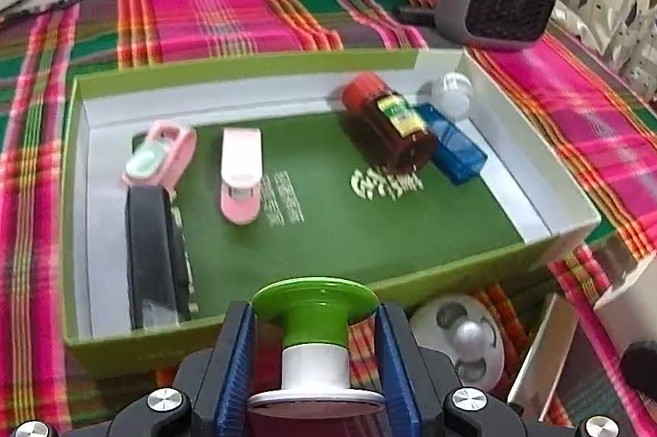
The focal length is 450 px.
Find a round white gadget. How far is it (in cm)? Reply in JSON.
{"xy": [459, 341], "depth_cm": 15.5}
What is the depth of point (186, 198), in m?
0.207
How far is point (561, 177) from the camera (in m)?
0.215
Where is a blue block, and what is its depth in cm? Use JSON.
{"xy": [455, 148], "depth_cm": 23.7}
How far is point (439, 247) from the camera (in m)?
0.211
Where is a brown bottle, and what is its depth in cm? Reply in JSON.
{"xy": [386, 134], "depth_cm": 22.3}
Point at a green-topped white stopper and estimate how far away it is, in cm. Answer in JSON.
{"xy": [315, 345], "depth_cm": 10.5}
